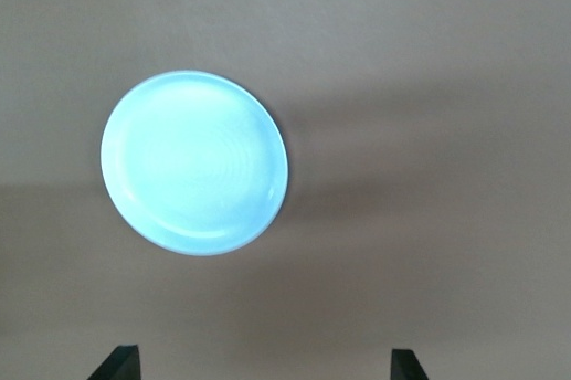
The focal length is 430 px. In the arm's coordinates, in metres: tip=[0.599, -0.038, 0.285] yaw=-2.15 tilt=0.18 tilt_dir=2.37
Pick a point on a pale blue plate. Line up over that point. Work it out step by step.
Pale blue plate: pixel (196, 162)
Going straight down, the gripper lands at: (293, 179)
Error right in the picture: about -0.100 m
Error up in the picture: about 0.018 m
Picture right, in the arm's axes = (cos(yaw), sin(yaw)) = (cos(-2.15), sin(-2.15)) = (-0.547, -0.837)
Picture up, in the arm's axes = (-sin(yaw), cos(yaw)) = (0.837, -0.547)
Move = error right * picture right + error up * picture up = -0.100 * (-0.547, -0.837) + 0.018 * (0.837, -0.547) = (0.070, 0.074) m
Goal = tip + move = (0.599, -0.038) + (0.070, 0.074) = (0.669, 0.036) m
Length of the move = sqrt(0.070^2 + 0.074^2) = 0.102 m
Lined up already (within 0.02 m)? 0.102 >= 0.02, so no
